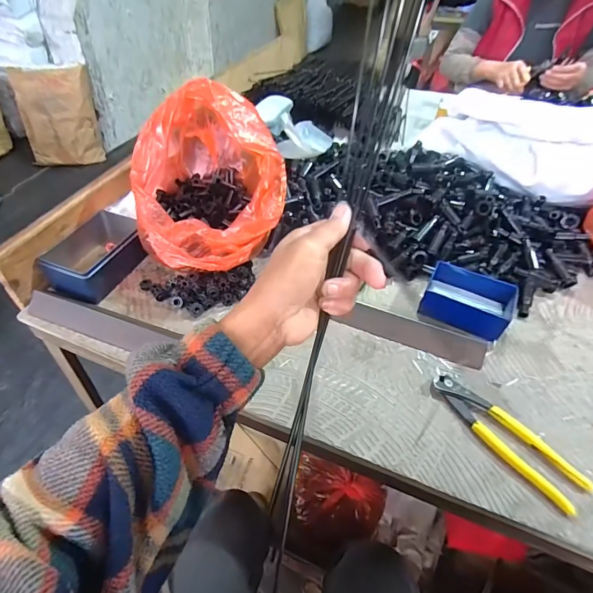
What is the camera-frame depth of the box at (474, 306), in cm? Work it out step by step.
Opposite edges: (428, 283), (513, 317)
Real span across the view ~ 13.1 cm
Apparent span = sqrt((513 - 428)**2 + (317 - 283)**2) = 92 px
Focal length ~ 380 px
Depth = focal length * real span / apparent span = 380 * 13.1 / 92 = 54.1 cm
